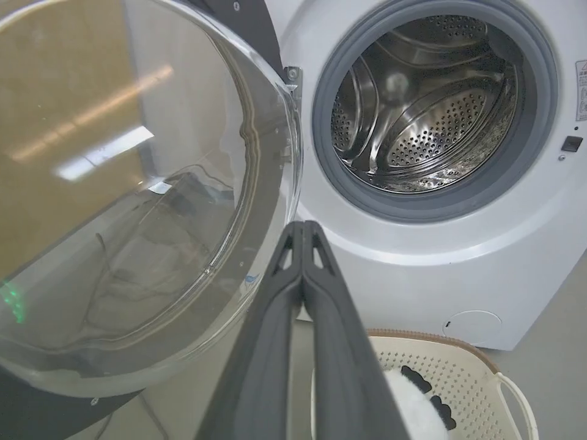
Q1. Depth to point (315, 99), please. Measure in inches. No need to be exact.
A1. 17 inches

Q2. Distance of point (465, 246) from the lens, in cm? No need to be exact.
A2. 51 centimeters

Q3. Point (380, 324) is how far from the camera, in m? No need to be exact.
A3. 0.63 meters

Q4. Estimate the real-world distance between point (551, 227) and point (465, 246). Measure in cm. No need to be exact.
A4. 13 centimeters

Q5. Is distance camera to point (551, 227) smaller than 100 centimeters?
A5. yes

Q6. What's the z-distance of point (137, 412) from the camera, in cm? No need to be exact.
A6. 54 centimeters

